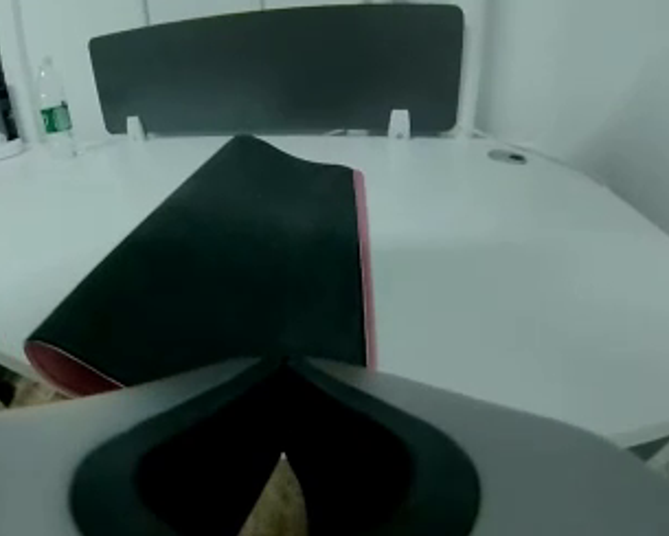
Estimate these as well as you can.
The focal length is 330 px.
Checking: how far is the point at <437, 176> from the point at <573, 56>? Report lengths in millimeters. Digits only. 464
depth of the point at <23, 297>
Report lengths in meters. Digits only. 0.236
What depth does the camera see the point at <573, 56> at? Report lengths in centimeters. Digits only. 53.3
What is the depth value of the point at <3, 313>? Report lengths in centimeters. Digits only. 21.7
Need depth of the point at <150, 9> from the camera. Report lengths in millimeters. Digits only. 566
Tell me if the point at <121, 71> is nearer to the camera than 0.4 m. No
